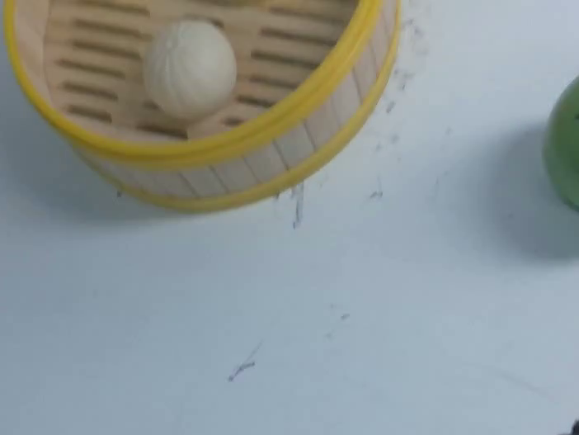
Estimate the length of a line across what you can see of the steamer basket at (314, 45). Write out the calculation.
Actual size ≈ 18.6 cm
Edge pixels: (35, 105), (374, 105)
Apparent size = 374 − 35 = 339 px
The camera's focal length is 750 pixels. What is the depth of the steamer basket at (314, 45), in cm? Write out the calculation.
Depth = focal length × actual size ÷ apparent size = 750 × 18.6 ÷ 339 = 41.2 cm
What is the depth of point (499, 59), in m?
0.42
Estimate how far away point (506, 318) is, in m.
0.38
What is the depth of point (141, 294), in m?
0.44
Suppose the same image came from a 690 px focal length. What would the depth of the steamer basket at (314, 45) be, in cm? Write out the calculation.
Depth = focal length × actual size ÷ apparent size = 690 × 18.6 ÷ 339 = 37.9 cm
